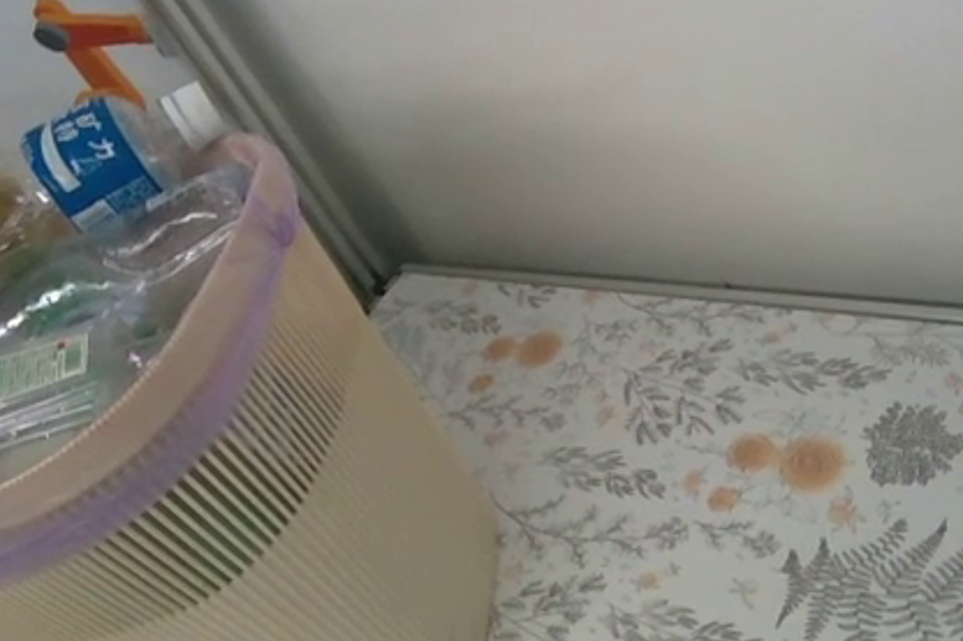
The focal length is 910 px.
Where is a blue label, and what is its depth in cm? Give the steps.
Location: (84, 158)
Edges: (59, 118), (117, 213)
Apparent size = √((117 - 59)² + (213 - 118)²) = 111 px
Real size ≈ 5.3 cm
Depth = focal length × real size / apparent size = 910 × 5.3 / 111 = 43.5 cm
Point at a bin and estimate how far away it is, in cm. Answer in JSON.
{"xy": [269, 514], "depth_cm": 40.0}
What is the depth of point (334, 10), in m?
0.765
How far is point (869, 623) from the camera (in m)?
0.479
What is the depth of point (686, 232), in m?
0.744
